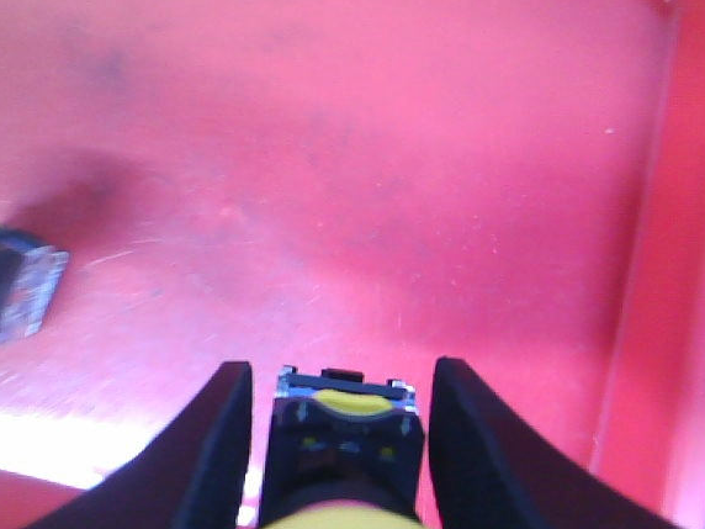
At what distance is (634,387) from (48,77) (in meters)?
0.24

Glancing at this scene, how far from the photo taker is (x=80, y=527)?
0.07m

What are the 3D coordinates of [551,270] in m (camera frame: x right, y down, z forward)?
(0.072, 0.002, 0.222)

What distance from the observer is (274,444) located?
0.10m

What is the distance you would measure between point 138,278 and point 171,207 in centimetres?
2.9

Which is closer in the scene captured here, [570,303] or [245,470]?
[245,470]

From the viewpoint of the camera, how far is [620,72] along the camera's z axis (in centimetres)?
22.4

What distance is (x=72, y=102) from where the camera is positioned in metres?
0.23

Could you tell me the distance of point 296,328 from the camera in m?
0.22

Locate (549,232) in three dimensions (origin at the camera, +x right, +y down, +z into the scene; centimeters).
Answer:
(7.1, -1.2, 22.3)

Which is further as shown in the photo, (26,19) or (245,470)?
(26,19)

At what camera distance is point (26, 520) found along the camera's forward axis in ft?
0.71

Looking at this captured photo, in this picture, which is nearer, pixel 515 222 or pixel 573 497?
pixel 573 497

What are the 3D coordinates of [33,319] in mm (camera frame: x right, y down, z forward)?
(-115, 20, 220)

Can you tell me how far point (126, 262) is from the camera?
0.743 ft

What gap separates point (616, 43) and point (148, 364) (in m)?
0.21

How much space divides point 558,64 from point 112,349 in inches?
7.66

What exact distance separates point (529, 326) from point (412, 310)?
4.2 centimetres

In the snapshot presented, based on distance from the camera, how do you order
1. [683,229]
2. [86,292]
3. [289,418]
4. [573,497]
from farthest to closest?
[86,292] → [683,229] → [289,418] → [573,497]

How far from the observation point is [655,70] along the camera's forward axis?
22.3 centimetres

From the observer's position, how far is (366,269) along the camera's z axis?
0.733 ft

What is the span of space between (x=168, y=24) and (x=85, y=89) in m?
0.04

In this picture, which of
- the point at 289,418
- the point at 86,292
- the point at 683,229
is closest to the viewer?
the point at 289,418
